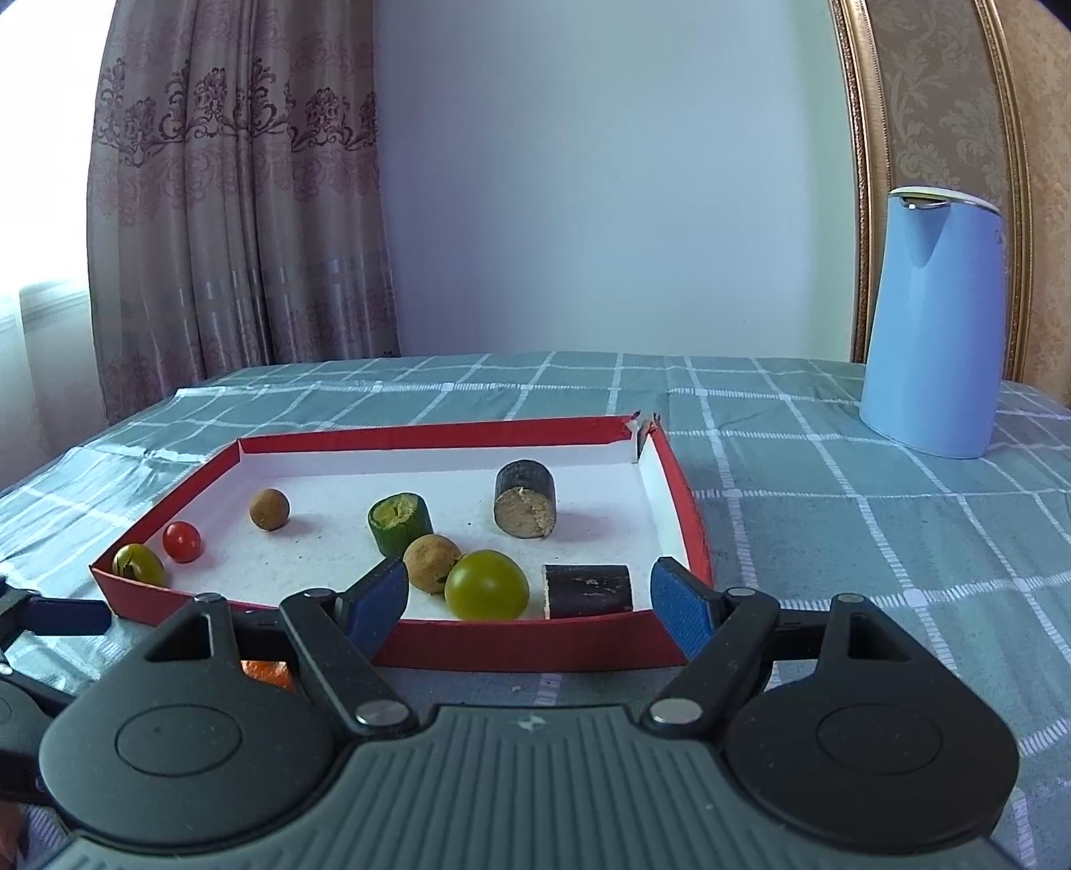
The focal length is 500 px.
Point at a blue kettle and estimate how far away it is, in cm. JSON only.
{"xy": [935, 361], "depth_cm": 32.2}
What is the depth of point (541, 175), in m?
1.093
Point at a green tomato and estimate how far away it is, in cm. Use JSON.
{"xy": [485, 584], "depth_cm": 20.3}
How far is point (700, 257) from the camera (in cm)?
100.9
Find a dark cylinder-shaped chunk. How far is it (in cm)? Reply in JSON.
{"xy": [526, 512], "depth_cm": 27.0}
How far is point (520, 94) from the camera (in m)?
1.023
